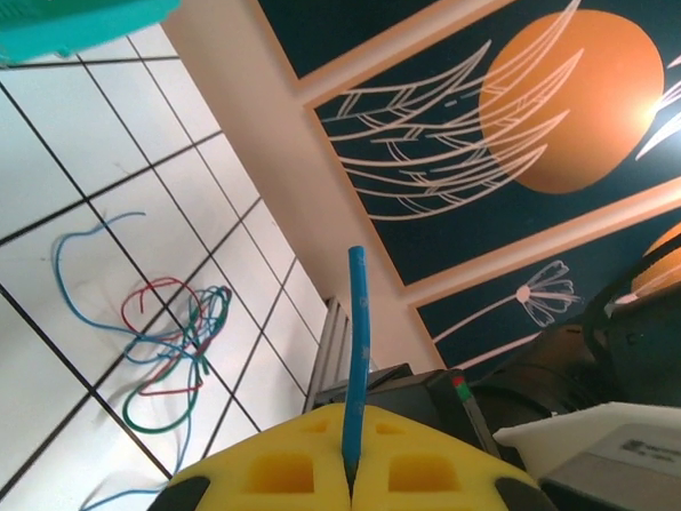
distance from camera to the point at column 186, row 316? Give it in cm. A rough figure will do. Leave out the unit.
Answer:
39
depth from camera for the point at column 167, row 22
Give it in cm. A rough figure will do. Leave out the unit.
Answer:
60
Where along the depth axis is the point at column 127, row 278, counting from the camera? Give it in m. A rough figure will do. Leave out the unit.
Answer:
0.34
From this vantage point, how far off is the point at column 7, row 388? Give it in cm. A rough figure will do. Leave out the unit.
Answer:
23
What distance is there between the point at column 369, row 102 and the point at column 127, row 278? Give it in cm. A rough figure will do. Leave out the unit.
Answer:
41
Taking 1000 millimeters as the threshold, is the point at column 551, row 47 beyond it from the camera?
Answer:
no
